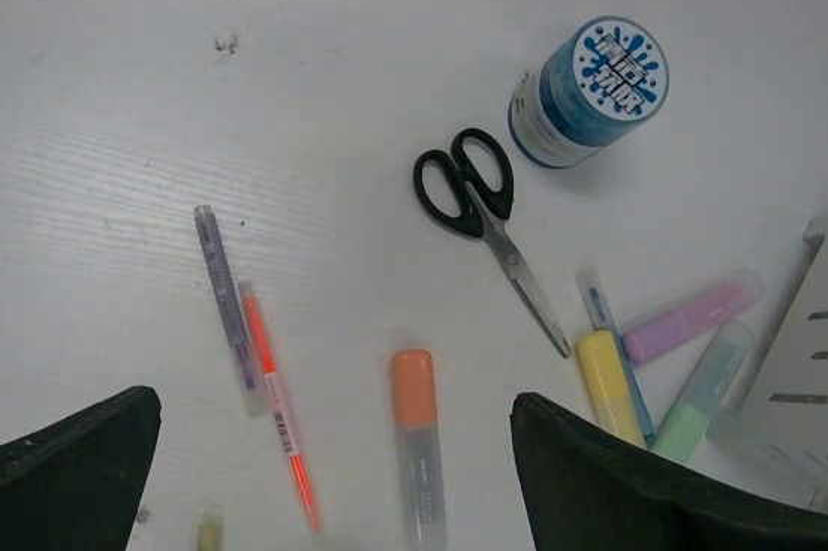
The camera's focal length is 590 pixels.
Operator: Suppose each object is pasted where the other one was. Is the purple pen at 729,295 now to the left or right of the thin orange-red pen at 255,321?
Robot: left
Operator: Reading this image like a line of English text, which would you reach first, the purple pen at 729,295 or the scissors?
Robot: the scissors
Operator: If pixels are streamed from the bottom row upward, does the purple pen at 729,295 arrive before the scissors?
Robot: yes
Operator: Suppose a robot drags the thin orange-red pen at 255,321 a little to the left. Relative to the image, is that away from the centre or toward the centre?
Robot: away from the centre
